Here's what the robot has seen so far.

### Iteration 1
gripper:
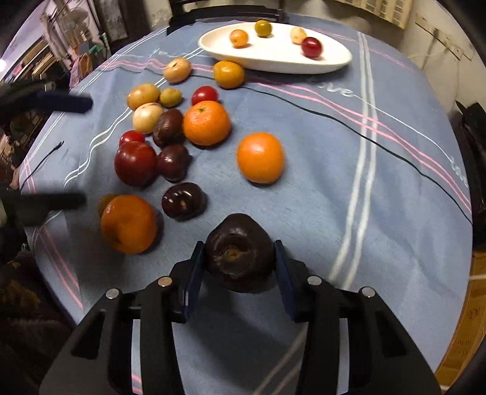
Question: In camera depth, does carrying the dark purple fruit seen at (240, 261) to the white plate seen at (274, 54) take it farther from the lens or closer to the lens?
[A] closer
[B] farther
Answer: [B] farther


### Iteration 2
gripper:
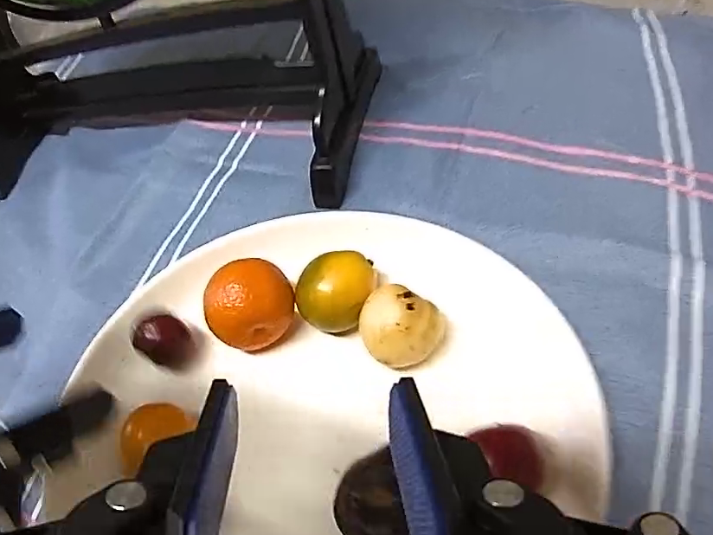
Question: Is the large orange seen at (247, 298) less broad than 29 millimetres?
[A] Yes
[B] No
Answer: [B] No

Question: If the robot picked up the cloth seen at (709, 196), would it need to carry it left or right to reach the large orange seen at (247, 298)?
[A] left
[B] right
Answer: [A] left

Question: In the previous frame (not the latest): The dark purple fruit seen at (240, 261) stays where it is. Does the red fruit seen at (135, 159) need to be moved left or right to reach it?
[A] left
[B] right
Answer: [B] right

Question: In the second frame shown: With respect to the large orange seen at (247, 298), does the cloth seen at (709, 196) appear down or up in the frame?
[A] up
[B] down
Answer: [A] up

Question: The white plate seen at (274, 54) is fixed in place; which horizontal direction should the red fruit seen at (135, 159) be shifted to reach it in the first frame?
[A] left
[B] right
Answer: [B] right

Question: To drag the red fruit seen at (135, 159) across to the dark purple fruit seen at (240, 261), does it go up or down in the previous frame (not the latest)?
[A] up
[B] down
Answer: [B] down

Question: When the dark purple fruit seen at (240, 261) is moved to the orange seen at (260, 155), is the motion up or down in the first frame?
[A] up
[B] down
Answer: [A] up

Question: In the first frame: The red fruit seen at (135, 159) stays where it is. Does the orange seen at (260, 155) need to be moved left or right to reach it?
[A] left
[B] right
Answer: [A] left

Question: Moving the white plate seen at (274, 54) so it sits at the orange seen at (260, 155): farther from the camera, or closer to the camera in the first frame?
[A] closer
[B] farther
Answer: [A] closer

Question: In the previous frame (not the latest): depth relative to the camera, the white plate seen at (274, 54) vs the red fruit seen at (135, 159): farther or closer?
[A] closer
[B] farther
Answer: [B] farther

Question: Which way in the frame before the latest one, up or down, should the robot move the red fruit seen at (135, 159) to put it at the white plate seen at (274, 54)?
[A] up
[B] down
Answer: [A] up

